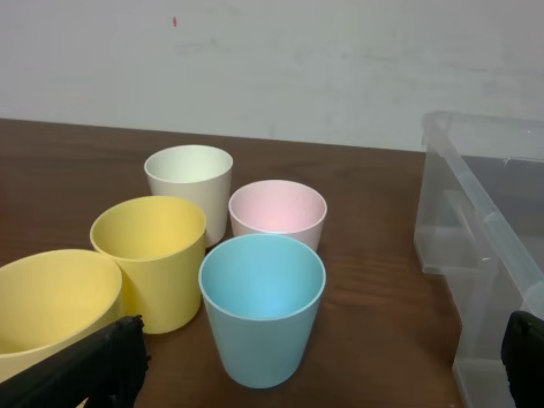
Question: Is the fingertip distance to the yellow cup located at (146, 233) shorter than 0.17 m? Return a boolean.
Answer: False

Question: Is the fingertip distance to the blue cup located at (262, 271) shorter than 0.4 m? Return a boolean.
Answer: True

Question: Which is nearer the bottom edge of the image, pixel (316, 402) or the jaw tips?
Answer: Pixel (316, 402)

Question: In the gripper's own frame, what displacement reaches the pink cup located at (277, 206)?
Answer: 0.040 m left; 0.095 m down; 0.258 m forward

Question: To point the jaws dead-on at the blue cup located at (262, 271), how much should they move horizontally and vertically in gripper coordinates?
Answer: 0.041 m left; 0.097 m down

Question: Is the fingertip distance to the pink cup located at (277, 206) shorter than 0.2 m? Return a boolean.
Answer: False

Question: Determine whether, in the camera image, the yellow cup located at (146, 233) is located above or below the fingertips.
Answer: Above

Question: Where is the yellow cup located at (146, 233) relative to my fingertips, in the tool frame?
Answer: 0.143 m left; 0.089 m down; 0.198 m forward

